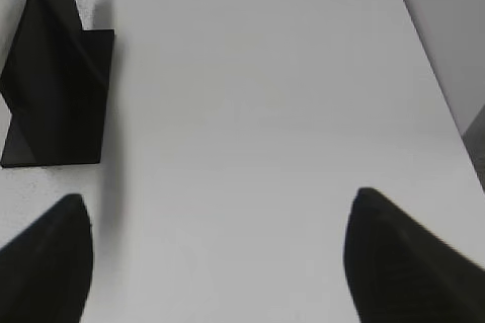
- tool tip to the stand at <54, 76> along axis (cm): 27
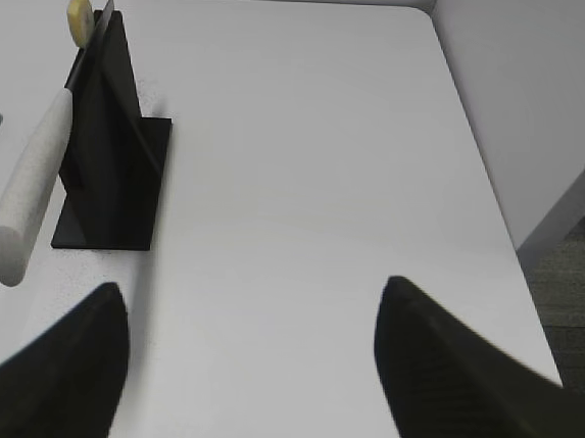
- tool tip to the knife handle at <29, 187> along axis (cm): 14
